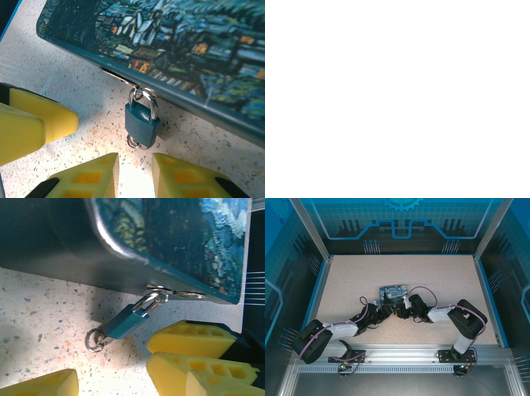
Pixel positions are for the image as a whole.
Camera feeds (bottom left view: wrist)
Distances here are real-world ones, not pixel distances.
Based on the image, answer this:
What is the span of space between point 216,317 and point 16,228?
0.384 meters

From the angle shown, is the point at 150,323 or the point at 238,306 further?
the point at 238,306

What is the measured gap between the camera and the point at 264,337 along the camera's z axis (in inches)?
25.46

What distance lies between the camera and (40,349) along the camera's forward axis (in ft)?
0.356

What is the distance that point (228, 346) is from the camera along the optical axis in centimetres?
15.1

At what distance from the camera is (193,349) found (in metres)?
0.152

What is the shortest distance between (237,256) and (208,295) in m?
0.055

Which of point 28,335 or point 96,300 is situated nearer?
point 28,335

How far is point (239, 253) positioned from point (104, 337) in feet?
0.388

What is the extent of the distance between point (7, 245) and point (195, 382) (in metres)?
0.091

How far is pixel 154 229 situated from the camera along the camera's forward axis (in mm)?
62

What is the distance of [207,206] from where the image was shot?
3.82 inches

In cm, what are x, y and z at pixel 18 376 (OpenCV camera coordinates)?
(-5.8, 4.1, 9.9)

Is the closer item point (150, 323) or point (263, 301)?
point (150, 323)

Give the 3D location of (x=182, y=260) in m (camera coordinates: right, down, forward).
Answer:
(0.019, -0.014, 0.077)

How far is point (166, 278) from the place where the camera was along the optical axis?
3.07 inches

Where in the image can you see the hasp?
[169,292]

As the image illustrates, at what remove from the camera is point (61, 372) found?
0.082m
